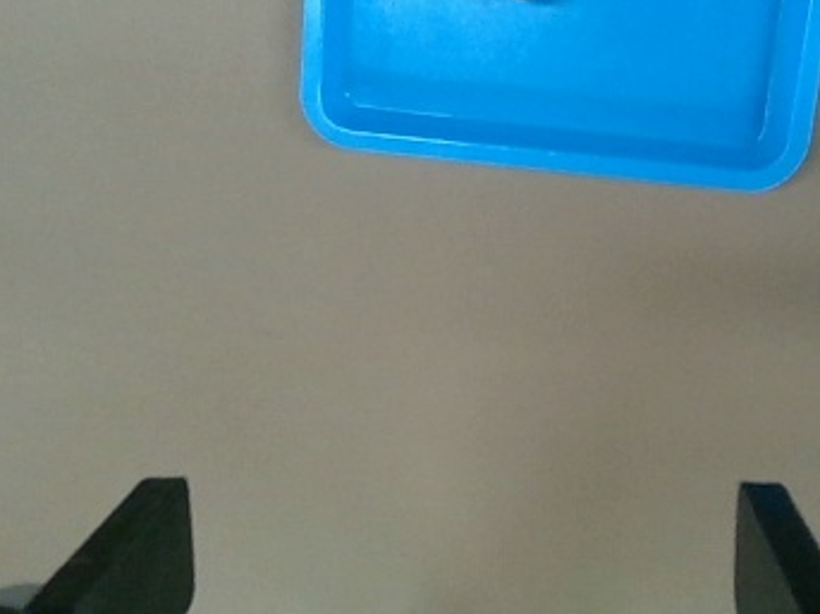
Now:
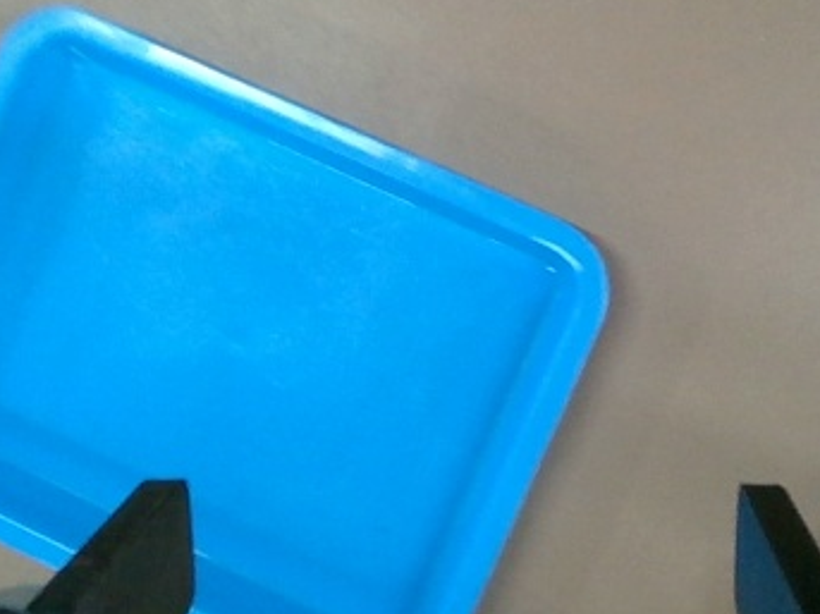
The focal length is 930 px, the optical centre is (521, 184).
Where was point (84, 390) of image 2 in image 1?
[462, 36]
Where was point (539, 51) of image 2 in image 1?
out of view
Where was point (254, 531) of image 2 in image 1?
[626, 97]
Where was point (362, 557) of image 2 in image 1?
[713, 89]
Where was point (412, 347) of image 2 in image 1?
out of view
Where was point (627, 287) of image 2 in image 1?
out of view
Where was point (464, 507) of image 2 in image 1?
[782, 22]
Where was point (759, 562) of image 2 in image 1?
on the gripper
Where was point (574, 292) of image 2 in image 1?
out of view
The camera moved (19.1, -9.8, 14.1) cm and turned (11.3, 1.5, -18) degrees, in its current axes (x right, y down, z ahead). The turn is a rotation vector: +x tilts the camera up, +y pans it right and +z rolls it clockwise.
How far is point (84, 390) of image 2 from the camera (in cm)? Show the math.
Same point in image 1: (462, 36)
Lens distortion: small
With the camera's turn undone = (462, 36) rotated by (-11.3, -1.5, 18) degrees = (458, 203)
Parallax in x = 458 - 84 = 374 px
Pixels from centre = 458 - 521 = -63 px
Depth = (focal length * move right - pixels from centre * move ahead) / parallax = (930 * 19.1 - (-63) * 14.1) / 374 = (17763 - (-888.3)) / 374 = 18651.3 / 374 = 49.9 cm
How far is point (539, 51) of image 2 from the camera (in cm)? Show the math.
Same point in image 1: out of view, so can't triangulate
Depth by eye: about 47.8 cm
